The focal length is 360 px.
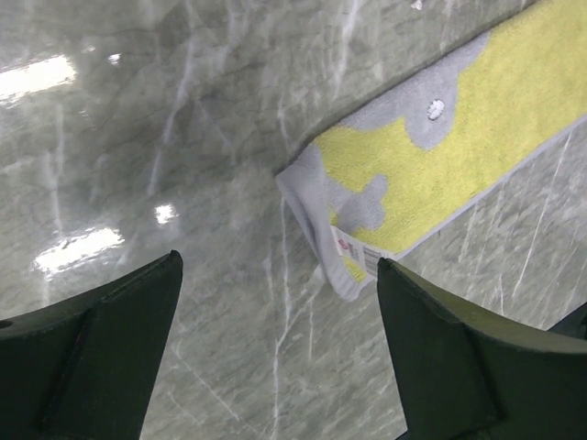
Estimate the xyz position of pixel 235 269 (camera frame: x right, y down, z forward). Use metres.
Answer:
(-0.037, 0.030, 0.232)

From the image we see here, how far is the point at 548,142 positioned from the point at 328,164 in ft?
0.731

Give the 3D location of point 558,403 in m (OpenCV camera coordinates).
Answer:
(0.039, 0.027, 0.052)

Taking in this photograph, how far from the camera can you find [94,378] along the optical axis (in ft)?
0.283

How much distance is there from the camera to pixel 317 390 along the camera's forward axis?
0.311m

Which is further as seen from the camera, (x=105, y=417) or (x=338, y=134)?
(x=338, y=134)

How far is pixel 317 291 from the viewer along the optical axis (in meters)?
0.269

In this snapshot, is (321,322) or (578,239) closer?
(321,322)

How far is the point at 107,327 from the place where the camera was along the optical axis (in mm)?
92

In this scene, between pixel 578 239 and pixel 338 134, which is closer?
pixel 338 134

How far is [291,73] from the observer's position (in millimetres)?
202

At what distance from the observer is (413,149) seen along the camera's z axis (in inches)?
9.85

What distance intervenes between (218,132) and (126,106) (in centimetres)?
4.7

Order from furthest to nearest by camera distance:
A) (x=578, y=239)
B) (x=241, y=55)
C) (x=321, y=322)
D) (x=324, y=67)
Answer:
1. (x=578, y=239)
2. (x=321, y=322)
3. (x=324, y=67)
4. (x=241, y=55)

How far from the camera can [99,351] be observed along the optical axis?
0.089 m

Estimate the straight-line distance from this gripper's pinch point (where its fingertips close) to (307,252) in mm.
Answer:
105

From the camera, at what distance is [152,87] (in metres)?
0.176

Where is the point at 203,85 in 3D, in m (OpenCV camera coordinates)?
(-0.046, -0.071, 0.185)

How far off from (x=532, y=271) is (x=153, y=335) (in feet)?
1.359

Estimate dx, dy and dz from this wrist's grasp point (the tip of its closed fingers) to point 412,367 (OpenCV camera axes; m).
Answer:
(0.042, 0.026, -0.043)

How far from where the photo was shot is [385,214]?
0.260m

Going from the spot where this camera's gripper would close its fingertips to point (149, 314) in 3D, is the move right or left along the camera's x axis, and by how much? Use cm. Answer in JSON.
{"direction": "left", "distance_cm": 4.1}

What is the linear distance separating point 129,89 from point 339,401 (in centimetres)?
30.5

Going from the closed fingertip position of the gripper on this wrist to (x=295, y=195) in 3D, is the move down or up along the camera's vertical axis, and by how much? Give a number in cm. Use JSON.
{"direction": "up", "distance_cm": 3.5}

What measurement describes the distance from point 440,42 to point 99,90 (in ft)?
0.688

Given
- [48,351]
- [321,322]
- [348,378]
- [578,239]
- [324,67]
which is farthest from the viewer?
[578,239]
